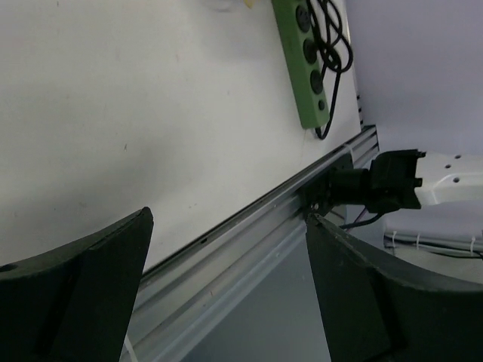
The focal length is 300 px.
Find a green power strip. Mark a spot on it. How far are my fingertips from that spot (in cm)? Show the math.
Where the fingertips would meet: at (228, 218), depth ≈ 14.9 cm
Green power strip: at (292, 16), depth ≈ 40.1 cm
Forward = object depth - fingertip depth = 40.1 - 14.9 = 25.2 cm
Right of the fingertips ≈ 7.7 cm
Down from the fingertips ≈ -24.5 cm
Total distance = √(forward² + right² + down²) = √(25.2² + 7.7² + (-24.5)²) = 36.0 cm
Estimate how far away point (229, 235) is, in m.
0.34
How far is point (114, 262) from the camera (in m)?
0.11
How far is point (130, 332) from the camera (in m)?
0.25
